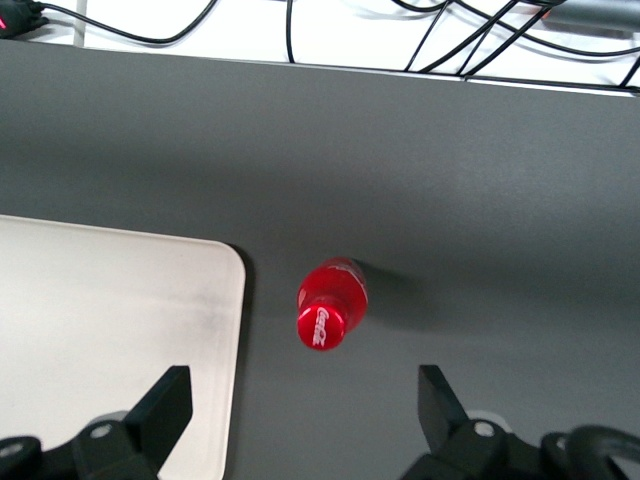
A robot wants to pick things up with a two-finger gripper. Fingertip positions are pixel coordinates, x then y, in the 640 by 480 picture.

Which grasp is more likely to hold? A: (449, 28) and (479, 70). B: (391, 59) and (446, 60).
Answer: A

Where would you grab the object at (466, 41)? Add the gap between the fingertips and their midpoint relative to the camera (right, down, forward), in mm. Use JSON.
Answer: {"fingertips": [[452, 38], [468, 64]], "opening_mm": 30, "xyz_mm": [130, -181, 366]}

